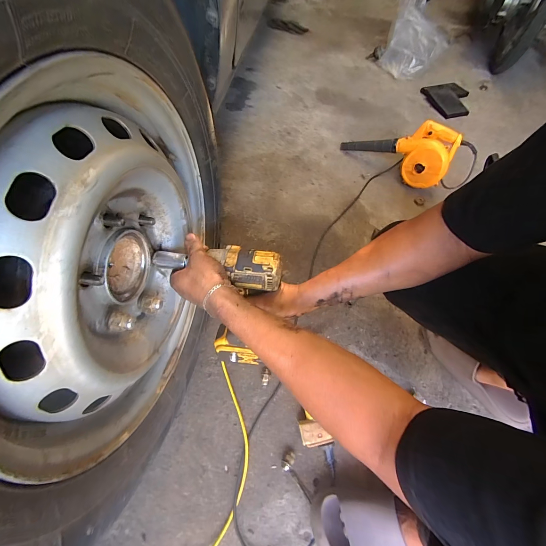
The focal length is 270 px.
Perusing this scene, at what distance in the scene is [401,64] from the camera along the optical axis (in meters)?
1.42

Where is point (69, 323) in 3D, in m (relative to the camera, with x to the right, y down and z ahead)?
(-0.167, 0.041, 0.220)

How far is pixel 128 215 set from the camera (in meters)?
0.35

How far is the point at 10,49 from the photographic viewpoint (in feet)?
0.49

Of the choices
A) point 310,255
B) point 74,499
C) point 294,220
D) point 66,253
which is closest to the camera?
point 66,253

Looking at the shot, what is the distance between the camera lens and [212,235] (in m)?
0.58

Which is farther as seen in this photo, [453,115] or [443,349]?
[453,115]

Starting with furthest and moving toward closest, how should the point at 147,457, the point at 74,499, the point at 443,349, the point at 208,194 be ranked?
the point at 443,349 > the point at 208,194 > the point at 147,457 > the point at 74,499

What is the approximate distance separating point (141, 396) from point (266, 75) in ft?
5.37

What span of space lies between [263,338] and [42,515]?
0.23 meters

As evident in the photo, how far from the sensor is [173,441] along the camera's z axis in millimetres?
572

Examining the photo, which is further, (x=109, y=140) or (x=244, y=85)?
(x=244, y=85)

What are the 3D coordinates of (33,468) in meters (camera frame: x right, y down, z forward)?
(-0.195, 0.159, 0.217)

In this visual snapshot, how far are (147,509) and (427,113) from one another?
174.2cm

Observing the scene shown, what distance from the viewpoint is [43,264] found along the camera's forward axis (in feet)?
0.66

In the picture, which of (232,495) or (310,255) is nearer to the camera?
(232,495)

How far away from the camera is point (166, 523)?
51.2 cm

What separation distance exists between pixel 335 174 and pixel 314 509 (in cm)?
100.1

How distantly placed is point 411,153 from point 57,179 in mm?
1030

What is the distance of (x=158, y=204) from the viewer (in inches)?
15.11

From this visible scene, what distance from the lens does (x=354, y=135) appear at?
118.7 cm

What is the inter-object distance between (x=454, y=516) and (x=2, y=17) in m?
0.39

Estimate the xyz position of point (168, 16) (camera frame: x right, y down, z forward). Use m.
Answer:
(-0.112, -0.276, 0.286)
